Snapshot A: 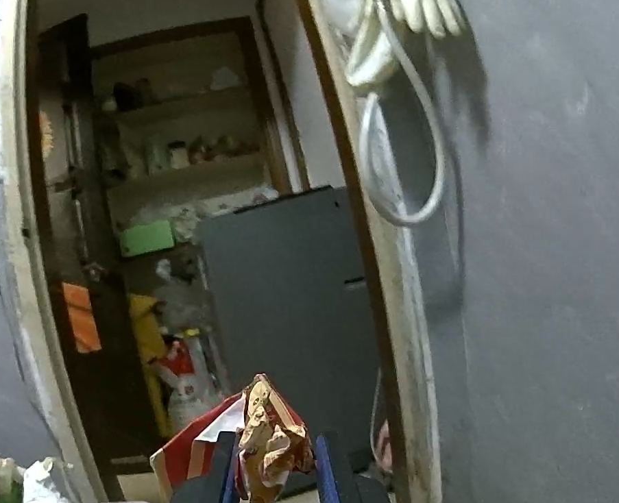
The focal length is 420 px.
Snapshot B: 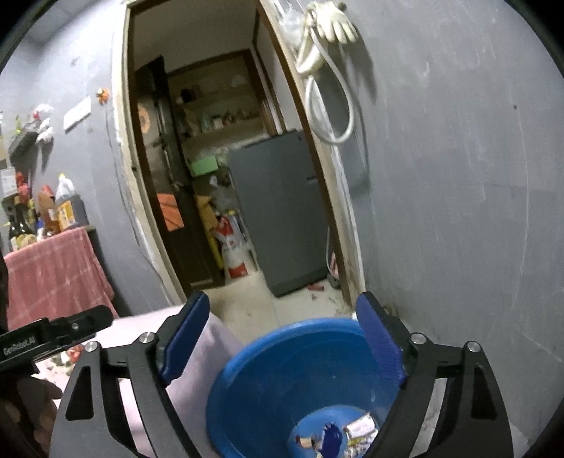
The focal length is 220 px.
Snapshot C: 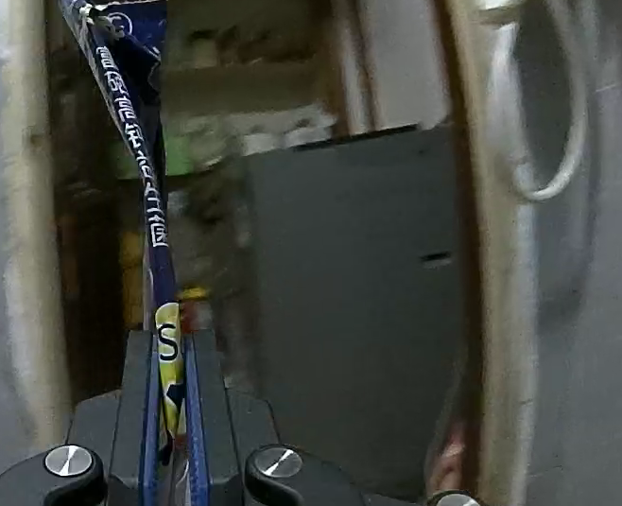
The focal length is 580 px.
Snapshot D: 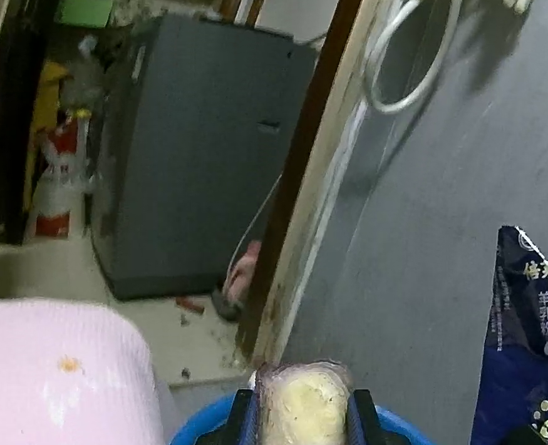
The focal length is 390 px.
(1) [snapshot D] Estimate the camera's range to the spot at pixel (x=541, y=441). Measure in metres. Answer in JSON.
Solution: {"value_m": 0.12}
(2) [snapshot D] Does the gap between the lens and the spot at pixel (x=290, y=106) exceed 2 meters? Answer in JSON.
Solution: {"value": false}
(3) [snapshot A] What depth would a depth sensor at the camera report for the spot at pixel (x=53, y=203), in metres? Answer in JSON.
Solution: {"value_m": 1.44}
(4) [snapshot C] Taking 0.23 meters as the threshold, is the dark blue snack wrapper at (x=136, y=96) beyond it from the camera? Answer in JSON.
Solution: {"value": false}
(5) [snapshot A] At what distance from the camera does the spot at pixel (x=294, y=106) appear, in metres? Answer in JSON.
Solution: {"value_m": 1.85}
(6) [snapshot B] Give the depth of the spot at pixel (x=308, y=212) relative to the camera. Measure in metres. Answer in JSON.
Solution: {"value_m": 1.15}
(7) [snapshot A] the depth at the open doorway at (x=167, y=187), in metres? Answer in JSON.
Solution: {"value_m": 1.98}
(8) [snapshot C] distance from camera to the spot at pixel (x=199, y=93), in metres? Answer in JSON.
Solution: {"value_m": 2.02}
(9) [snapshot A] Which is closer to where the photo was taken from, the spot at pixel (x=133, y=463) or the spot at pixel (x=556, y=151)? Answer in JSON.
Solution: {"value": "spot at pixel (x=556, y=151)"}
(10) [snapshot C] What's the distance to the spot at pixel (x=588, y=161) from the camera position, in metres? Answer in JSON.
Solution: {"value_m": 0.82}
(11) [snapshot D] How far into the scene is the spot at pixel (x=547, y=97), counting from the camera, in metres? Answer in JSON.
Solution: {"value_m": 0.51}
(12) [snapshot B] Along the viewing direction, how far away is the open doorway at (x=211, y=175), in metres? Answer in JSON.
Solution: {"value_m": 1.65}
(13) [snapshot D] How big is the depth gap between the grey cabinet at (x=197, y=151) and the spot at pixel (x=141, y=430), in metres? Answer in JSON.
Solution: {"value_m": 0.88}
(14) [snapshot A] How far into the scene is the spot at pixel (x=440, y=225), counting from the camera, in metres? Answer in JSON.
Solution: {"value_m": 0.83}
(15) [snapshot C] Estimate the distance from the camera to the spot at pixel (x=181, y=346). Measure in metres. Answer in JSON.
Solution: {"value_m": 0.11}
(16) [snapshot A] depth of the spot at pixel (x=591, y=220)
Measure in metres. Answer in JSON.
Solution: {"value_m": 0.47}
